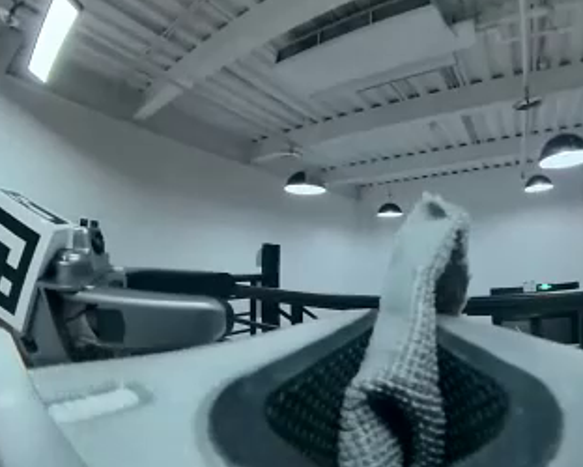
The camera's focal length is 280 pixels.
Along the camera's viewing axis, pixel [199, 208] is 4237 millimetres out.
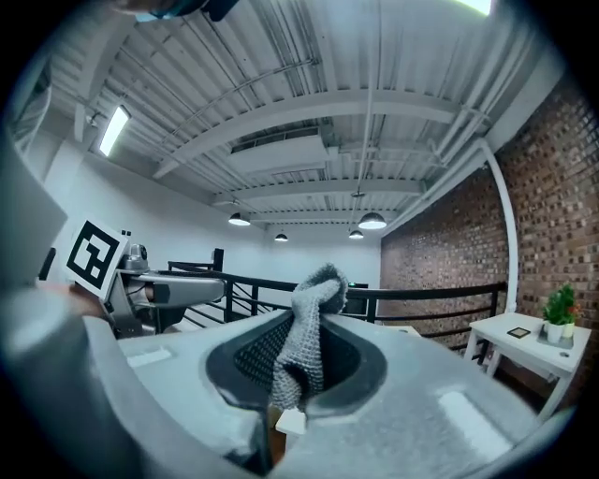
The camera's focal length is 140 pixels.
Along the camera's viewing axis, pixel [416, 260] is 2813 millimetres out.
